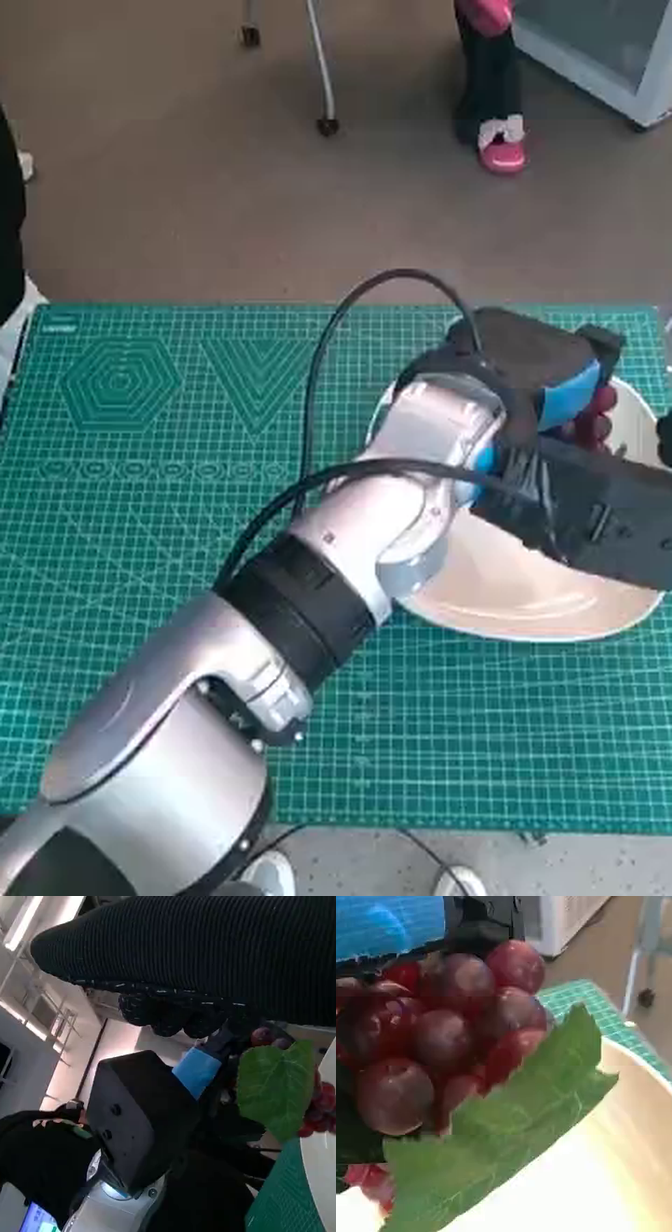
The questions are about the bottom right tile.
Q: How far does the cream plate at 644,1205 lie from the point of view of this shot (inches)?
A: 9.8
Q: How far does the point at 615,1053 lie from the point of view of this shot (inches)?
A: 10.5
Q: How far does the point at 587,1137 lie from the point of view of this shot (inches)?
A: 11.1
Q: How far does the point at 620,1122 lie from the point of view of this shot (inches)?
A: 10.8
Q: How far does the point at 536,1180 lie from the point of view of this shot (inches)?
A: 10.5
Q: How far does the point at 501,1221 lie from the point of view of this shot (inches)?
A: 9.8
